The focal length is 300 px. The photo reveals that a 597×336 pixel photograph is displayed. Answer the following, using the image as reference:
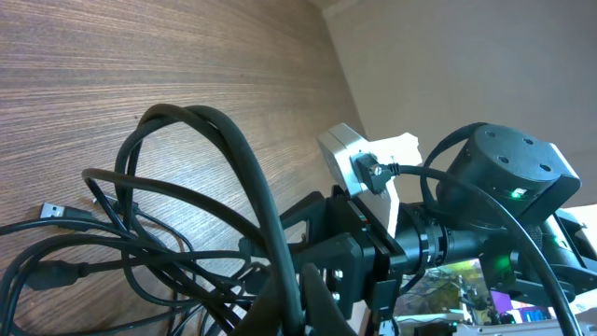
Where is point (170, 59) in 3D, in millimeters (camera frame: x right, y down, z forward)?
(-142, -121, 332)

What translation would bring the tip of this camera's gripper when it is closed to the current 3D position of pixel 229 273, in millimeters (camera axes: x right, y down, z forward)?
(-73, 78, 227)

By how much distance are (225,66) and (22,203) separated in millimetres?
288

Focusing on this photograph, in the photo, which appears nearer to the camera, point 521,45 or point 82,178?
point 82,178

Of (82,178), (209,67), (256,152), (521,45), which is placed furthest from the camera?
(521,45)

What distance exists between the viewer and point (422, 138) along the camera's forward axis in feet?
2.952

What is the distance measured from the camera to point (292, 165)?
50.2 cm

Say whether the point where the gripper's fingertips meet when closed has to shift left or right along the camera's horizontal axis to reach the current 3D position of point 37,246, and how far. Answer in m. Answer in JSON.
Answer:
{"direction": "left", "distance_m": 0.162}

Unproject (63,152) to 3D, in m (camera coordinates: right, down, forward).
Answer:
(-0.170, -0.012, 0.216)

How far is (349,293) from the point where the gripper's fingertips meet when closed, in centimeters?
12.8

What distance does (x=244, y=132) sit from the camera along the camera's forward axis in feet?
1.356

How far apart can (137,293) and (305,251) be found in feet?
0.446

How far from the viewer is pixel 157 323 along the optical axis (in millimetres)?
241

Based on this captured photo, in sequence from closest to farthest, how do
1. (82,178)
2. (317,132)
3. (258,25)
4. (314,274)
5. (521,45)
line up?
(314,274), (82,178), (258,25), (317,132), (521,45)

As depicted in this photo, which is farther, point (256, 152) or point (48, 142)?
point (256, 152)

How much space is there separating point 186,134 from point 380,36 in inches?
29.58

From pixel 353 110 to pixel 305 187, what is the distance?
468 millimetres

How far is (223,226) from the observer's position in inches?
13.06

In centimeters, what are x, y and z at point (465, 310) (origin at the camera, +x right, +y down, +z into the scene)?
(112.2, 95.5, 202.7)

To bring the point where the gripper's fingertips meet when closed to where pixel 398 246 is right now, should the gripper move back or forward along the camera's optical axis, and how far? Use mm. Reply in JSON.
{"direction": "forward", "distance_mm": 105}

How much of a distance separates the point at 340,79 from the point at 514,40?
1.483ft

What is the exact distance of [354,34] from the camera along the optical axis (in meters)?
0.908

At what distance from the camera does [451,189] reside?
0.725ft

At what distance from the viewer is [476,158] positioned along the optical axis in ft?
0.659

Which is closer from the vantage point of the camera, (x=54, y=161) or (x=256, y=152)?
(x=54, y=161)

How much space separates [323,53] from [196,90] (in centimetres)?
54.5

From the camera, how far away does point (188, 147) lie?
0.320 metres
